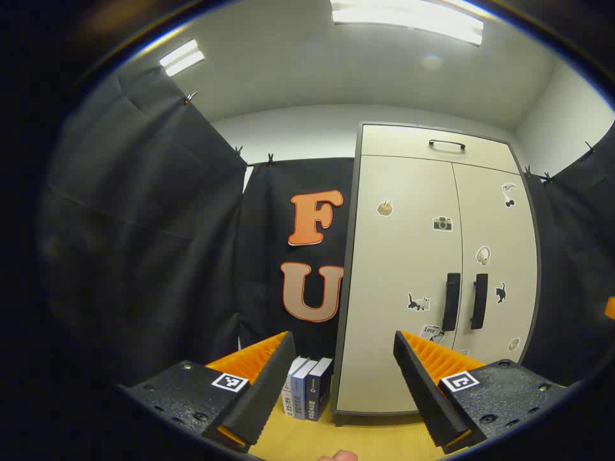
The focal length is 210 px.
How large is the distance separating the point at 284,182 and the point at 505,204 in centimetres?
103.5

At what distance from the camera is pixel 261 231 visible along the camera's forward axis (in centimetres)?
105.7

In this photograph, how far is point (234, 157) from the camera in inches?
39.71

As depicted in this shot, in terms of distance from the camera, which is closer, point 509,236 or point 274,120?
point 509,236

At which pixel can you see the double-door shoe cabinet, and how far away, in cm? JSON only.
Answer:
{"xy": [434, 269], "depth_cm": 37.9}

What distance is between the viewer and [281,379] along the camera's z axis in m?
0.101

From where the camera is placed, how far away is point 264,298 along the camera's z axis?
0.989 m

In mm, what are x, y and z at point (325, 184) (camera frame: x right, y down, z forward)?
(91, -273, 1047)

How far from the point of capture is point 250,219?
105.5 centimetres

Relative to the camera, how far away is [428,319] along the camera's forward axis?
0.350 metres

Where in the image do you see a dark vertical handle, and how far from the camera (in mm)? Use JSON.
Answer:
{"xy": [451, 301], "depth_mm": 319}

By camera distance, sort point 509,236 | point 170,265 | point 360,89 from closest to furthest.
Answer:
point 509,236, point 170,265, point 360,89

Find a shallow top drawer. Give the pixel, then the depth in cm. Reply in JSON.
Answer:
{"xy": [441, 144], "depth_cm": 45.6}

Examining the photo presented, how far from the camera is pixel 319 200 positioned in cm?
102.4

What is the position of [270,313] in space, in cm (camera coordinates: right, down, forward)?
(-21.0, 48.2, 97.5)

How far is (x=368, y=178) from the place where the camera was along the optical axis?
0.486 metres

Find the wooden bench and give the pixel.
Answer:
(347, 438)

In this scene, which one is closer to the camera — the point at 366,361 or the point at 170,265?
the point at 366,361

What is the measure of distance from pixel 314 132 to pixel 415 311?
181.1 centimetres

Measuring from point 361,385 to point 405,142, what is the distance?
756mm

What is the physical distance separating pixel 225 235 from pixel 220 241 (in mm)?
50
